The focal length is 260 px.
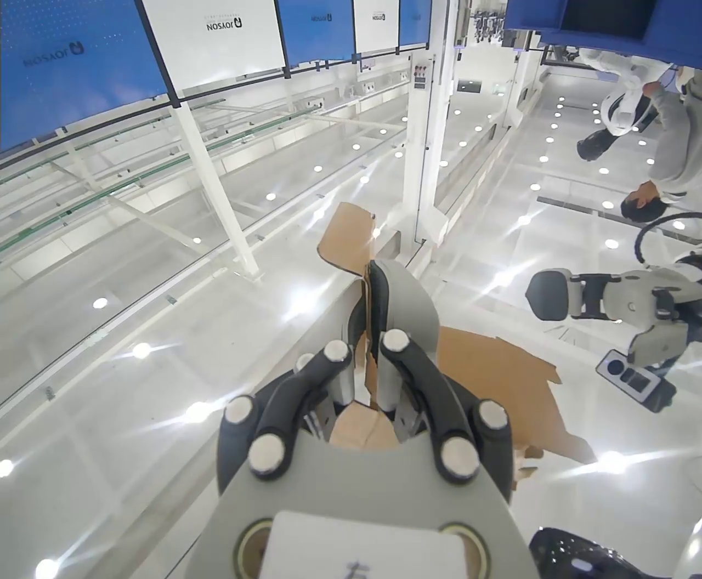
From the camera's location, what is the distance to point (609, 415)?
2.995 meters

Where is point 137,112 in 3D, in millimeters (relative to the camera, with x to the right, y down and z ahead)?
(-2255, -1593, 2358)

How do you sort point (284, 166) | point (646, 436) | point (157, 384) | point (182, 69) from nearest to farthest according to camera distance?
point (182, 69) → point (646, 436) → point (157, 384) → point (284, 166)

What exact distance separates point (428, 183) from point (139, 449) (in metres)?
6.167

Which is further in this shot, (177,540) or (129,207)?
(129,207)

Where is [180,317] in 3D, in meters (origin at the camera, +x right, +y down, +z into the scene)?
(-2.911, 0.683, 3.957)

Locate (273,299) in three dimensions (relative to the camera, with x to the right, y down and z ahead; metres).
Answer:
(-1.579, 0.430, 4.594)

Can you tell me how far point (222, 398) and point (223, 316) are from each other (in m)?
1.267

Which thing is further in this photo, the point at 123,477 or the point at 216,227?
the point at 216,227

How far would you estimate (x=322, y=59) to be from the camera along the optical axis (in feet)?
11.161

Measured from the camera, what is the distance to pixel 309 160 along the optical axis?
5.860 meters

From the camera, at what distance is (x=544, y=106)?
6.601 metres

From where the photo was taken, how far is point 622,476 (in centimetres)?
265.6

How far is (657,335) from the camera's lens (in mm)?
212

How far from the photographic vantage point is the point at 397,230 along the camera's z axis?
5621 millimetres

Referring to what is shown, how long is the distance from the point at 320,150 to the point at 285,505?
6.736 metres

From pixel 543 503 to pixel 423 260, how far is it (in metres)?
3.805

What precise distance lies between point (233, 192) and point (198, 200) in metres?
0.683

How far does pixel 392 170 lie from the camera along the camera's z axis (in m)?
6.204

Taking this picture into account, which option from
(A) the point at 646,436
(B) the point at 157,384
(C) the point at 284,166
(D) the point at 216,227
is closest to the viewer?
(A) the point at 646,436

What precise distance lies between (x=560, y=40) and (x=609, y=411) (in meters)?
4.003

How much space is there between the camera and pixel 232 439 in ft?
0.208

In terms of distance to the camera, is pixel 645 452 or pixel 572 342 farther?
pixel 572 342
